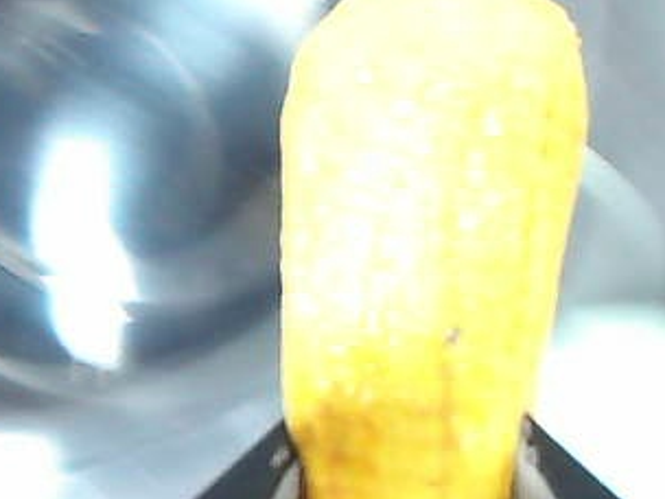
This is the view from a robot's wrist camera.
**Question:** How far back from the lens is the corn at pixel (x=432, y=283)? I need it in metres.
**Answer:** 0.108 m

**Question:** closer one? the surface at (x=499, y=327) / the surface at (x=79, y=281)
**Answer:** The surface at (x=499, y=327)

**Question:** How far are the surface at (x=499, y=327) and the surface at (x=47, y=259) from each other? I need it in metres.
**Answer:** 0.239 m

